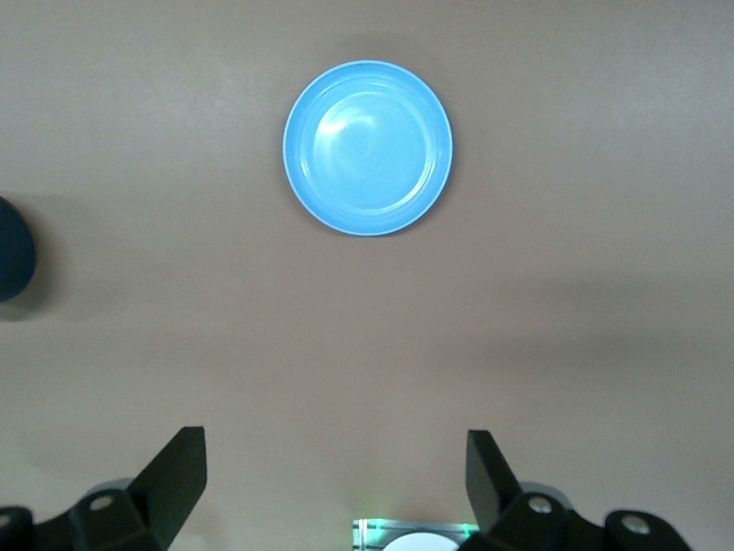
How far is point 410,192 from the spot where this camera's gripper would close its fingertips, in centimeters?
41.5

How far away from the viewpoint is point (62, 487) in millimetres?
691

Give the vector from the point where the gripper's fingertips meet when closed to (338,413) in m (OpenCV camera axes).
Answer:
(-0.033, 0.133, 0.462)

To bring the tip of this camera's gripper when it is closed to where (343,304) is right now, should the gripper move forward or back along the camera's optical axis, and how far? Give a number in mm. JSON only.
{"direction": "forward", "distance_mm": 425}

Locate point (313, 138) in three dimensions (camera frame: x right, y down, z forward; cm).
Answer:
(-6.8, -16.8, 53.5)

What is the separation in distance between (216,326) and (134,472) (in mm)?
283

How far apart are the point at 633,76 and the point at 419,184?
271 millimetres

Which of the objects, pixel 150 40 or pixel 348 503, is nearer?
pixel 150 40

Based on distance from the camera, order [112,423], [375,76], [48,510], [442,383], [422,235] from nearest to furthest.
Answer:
[375,76]
[422,235]
[442,383]
[112,423]
[48,510]

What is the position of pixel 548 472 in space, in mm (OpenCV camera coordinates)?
(253, 276, 623)

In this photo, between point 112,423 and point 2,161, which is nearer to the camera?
point 2,161

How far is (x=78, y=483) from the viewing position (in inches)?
27.06

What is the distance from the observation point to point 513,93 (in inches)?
20.28

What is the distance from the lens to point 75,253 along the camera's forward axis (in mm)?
601

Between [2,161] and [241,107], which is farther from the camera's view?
[2,161]

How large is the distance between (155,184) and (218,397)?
1.003 ft

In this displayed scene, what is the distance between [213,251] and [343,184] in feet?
0.641

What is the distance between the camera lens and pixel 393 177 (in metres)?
0.540

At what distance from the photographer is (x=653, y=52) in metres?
0.495

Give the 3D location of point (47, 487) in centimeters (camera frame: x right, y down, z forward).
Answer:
(-50.8, 33.1, 69.3)

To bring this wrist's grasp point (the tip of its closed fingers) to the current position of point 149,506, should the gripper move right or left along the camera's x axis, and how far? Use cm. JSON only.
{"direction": "left", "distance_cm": 4.6}

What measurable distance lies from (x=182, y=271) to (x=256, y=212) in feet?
0.432

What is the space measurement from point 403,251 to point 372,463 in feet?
1.025

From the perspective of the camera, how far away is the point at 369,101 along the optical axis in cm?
52.2

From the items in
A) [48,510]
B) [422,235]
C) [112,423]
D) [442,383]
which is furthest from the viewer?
[48,510]

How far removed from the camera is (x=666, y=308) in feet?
1.830

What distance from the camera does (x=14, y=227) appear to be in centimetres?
57.6
